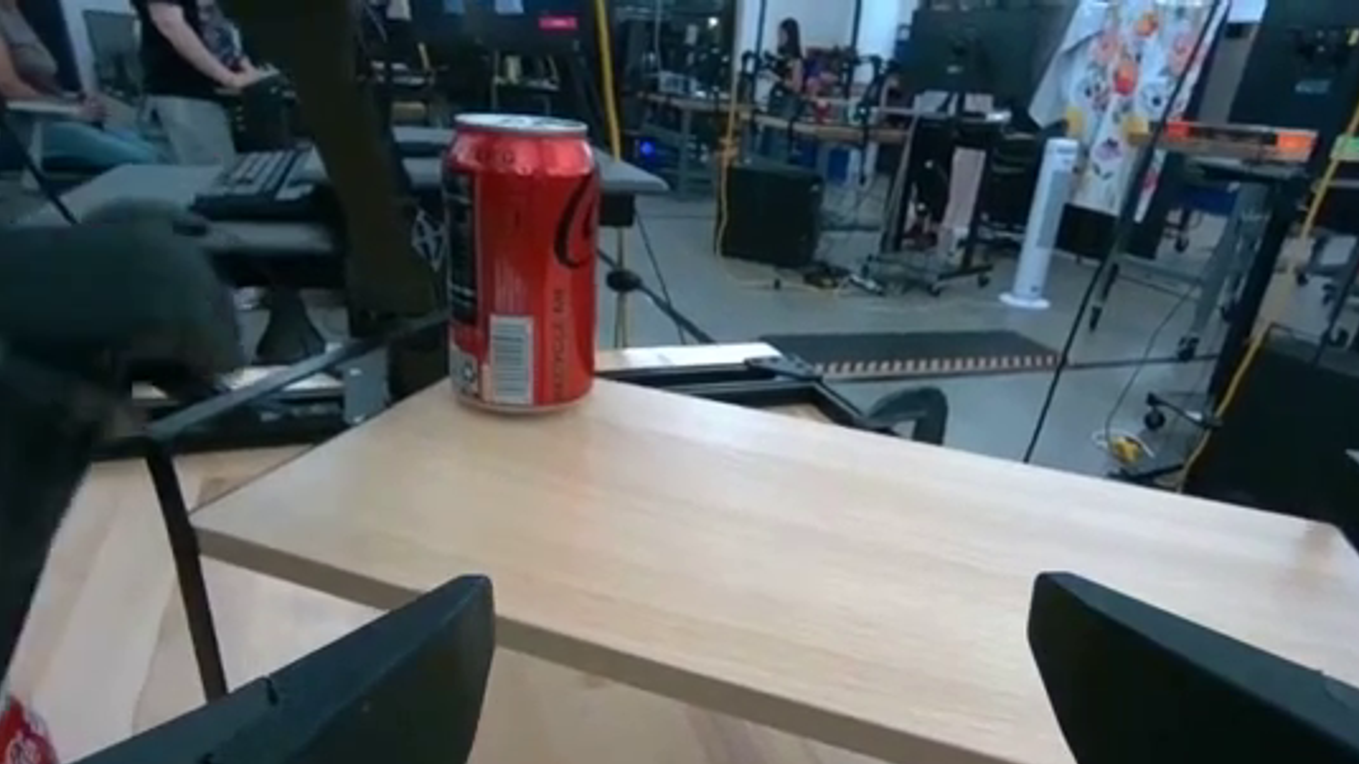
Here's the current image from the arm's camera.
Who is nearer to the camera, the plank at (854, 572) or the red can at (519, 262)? The plank
